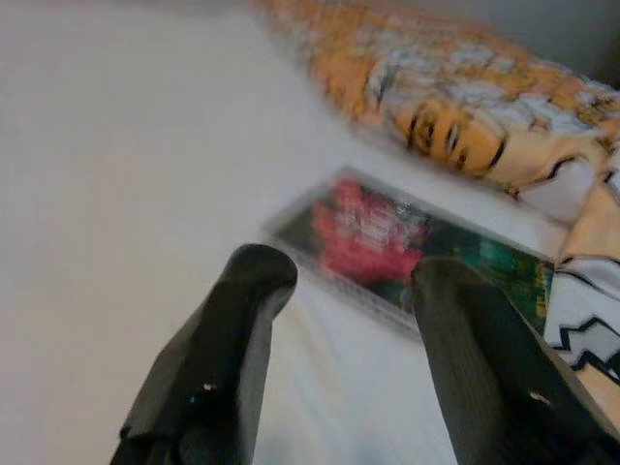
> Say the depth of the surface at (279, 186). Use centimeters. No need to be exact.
approximately 40 cm
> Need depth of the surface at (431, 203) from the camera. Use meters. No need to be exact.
approximately 0.40 m
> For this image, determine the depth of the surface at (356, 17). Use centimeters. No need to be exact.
approximately 118 cm
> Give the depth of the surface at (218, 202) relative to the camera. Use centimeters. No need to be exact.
approximately 36 cm
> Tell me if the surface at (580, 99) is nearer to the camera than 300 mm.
no
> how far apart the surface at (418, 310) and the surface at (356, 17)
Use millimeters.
approximately 1268 mm
